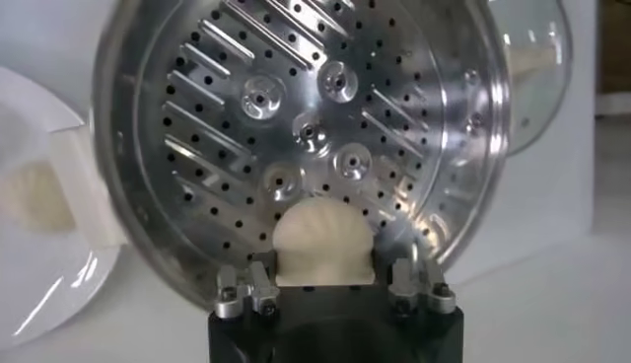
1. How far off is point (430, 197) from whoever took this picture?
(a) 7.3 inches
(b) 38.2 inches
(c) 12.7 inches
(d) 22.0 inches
c
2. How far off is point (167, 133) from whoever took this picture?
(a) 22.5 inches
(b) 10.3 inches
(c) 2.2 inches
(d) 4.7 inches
b
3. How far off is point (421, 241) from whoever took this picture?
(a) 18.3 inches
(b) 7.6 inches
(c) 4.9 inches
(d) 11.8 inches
d
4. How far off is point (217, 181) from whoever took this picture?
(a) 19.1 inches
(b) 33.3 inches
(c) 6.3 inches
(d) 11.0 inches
d
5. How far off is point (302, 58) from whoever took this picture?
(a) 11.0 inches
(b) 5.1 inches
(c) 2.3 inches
a
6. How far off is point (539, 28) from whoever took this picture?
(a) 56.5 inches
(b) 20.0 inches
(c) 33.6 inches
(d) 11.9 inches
b
